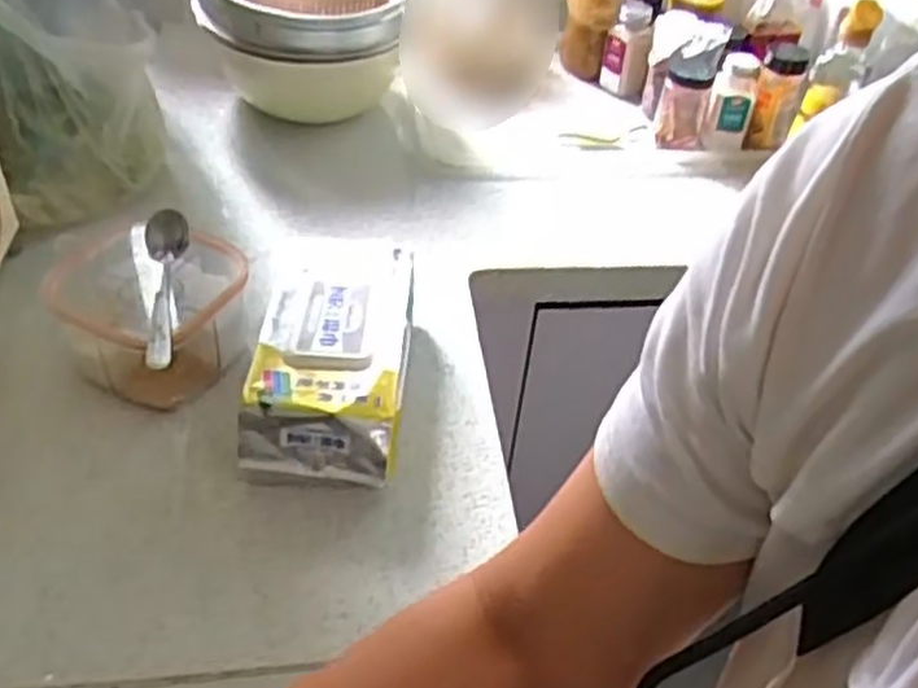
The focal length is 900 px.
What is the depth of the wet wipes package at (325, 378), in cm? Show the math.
Opposite edges: (342, 240), (311, 479)
Actual size ≈ 20.2 cm
Size in pixels = √((342 − 311)² + (479 − 240)²) = 241 px
Depth = focal length × actual size ÷ size in pixels = 900 × 20.2 ÷ 241 = 75.4 cm
